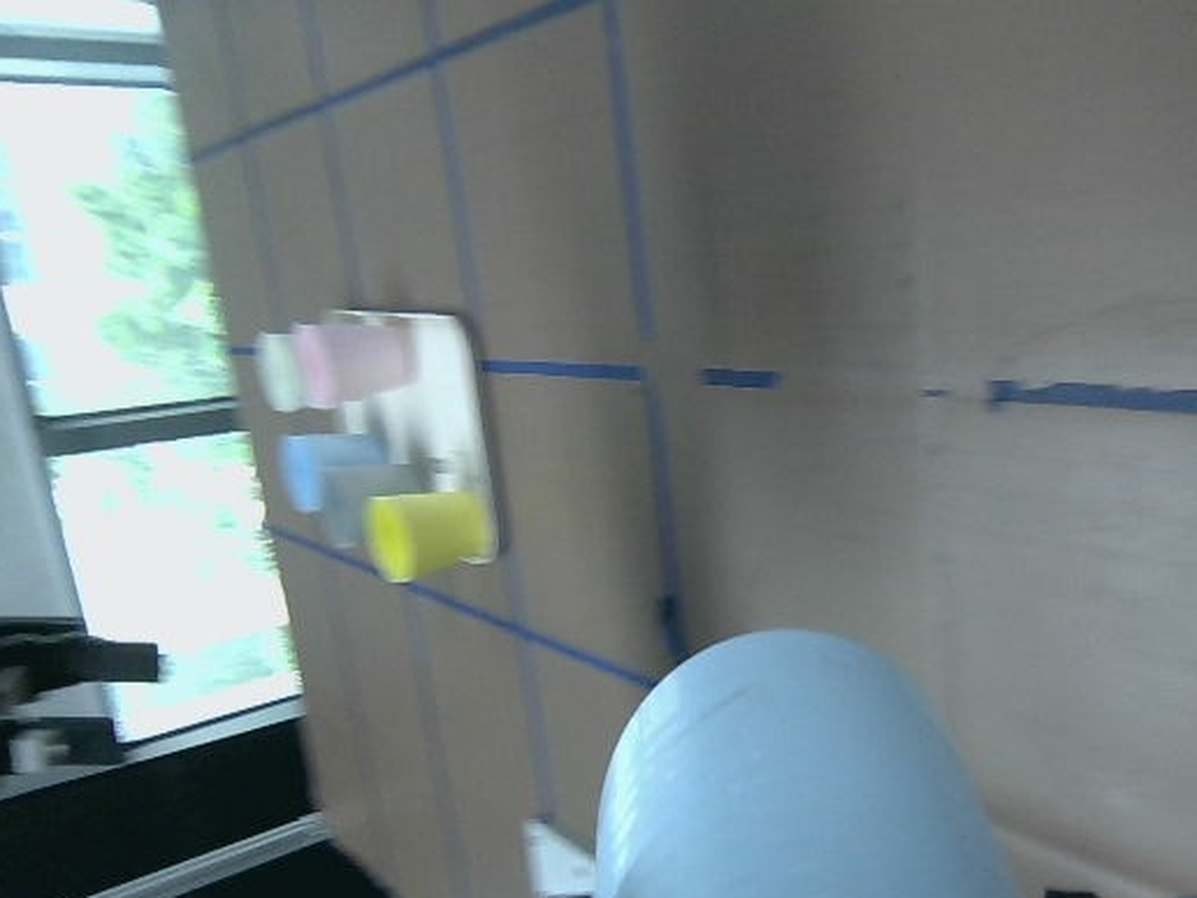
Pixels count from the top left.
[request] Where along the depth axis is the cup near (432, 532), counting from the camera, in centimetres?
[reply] 91.8 cm
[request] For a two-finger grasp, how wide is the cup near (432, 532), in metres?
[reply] 0.064 m
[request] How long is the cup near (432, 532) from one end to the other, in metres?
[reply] 0.110 m
